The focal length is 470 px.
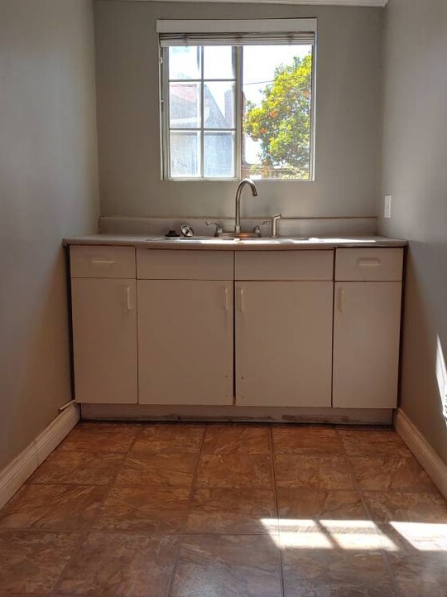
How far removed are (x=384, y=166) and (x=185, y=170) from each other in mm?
1122

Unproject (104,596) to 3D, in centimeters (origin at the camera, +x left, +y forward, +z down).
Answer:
(31, 126, 77)

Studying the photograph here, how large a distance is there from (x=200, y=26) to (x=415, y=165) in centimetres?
148

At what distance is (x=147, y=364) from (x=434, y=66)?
1759 mm

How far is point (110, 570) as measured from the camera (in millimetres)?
1349

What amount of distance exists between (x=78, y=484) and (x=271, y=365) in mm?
976

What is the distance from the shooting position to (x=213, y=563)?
1372mm

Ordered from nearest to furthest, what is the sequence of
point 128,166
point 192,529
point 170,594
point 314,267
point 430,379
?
1. point 170,594
2. point 192,529
3. point 430,379
4. point 314,267
5. point 128,166

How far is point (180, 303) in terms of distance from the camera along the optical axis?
7.38 feet

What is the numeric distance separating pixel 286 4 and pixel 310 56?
0.30 metres

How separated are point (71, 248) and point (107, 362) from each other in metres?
0.56

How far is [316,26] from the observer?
2.58 metres

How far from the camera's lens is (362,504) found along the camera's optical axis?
1646 millimetres

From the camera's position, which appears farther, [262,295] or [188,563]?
[262,295]

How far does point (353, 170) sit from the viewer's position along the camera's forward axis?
8.73 ft

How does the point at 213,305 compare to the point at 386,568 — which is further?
the point at 213,305

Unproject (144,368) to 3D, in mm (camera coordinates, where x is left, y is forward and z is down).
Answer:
(379, 2292, 337)

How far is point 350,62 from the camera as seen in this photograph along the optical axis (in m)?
2.58

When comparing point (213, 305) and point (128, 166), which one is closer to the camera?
point (213, 305)

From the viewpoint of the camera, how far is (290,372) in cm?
226

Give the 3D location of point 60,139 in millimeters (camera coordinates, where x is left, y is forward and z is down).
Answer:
(739, 2151, -720)

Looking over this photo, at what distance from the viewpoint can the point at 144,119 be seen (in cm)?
269

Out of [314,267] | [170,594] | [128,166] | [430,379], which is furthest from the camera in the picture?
[128,166]
